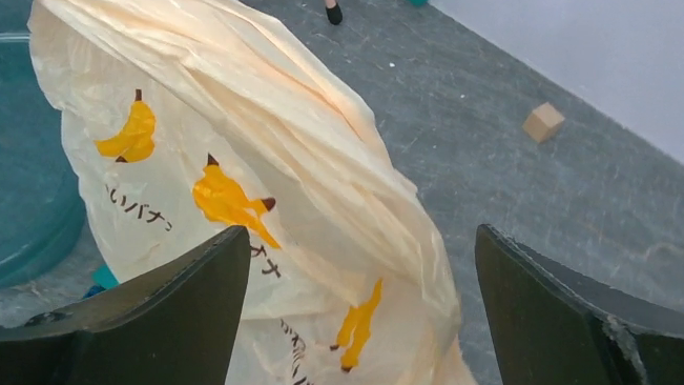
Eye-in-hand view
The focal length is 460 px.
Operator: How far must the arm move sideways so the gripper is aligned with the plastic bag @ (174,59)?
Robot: Left 5.6 centimetres
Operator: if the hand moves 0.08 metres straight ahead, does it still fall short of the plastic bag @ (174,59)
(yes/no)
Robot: No
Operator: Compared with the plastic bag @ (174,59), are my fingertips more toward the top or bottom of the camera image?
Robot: Bottom
